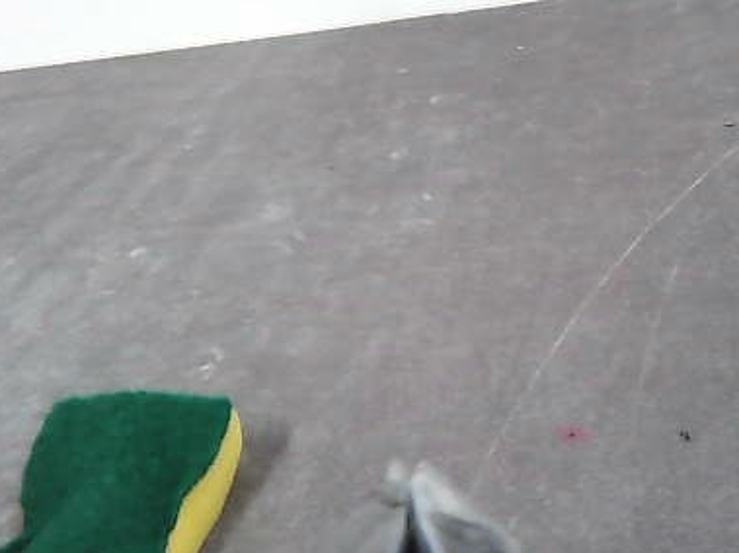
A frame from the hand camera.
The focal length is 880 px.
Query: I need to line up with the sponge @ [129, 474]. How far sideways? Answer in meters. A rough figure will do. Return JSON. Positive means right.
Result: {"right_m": -0.09}
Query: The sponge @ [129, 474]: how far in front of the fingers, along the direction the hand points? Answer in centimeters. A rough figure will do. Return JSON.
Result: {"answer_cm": 12}
